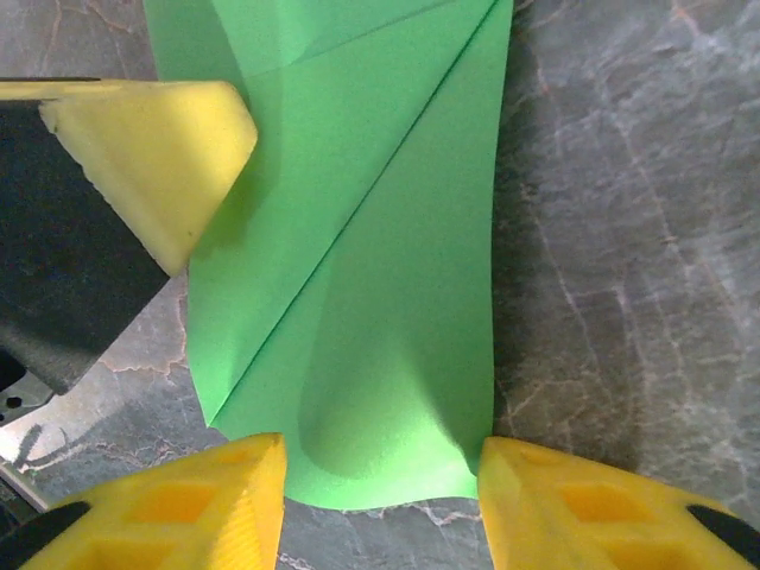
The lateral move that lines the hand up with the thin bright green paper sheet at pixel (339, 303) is 1.0 centimeters left.
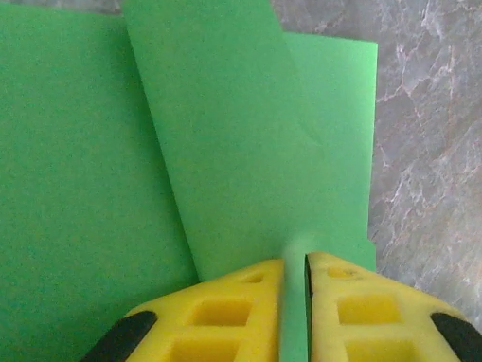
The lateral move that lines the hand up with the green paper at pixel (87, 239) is 3.6 centimeters left.
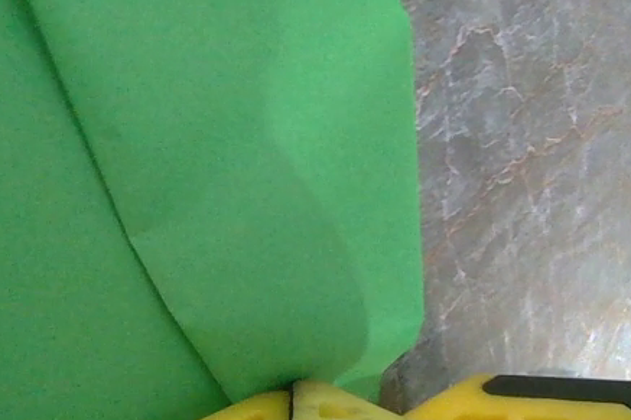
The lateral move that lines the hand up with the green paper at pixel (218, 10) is 1.1 centimeters left.
